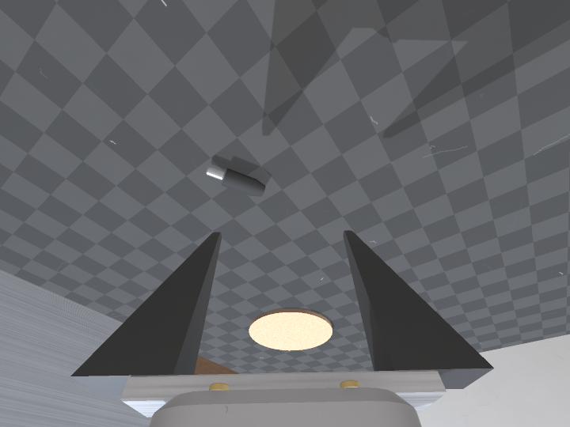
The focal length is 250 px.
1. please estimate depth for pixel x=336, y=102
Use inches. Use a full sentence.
The depth of pixel x=336, y=102 is 5.1 inches.
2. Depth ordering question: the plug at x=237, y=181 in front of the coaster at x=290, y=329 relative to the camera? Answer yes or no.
yes
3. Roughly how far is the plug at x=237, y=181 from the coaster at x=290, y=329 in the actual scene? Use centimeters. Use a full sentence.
The segment joining the plug at x=237, y=181 and the coaster at x=290, y=329 has a length of 21.0 centimeters.
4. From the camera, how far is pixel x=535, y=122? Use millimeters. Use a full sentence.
Pixel x=535, y=122 sits 137 millimeters from the camera.
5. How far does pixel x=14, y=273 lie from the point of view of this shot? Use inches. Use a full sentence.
Along the camera's viewing axis, pixel x=14, y=273 is 9.0 inches out.
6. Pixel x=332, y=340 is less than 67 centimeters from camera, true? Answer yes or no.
yes
